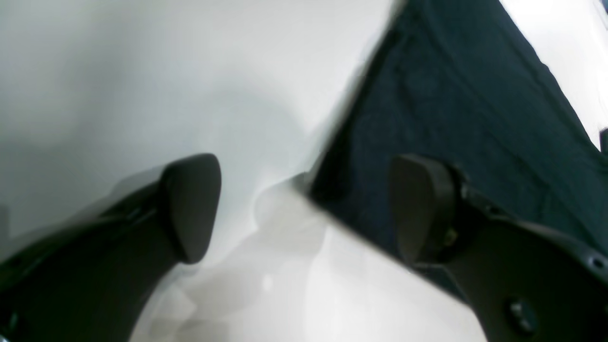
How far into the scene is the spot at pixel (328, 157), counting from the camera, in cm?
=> 14.3
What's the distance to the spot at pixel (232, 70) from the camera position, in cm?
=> 12.7
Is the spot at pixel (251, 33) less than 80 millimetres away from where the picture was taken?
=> No
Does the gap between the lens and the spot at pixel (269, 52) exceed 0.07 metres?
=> Yes
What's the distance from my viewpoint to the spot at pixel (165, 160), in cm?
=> 11.0
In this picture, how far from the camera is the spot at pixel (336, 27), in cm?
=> 15.7
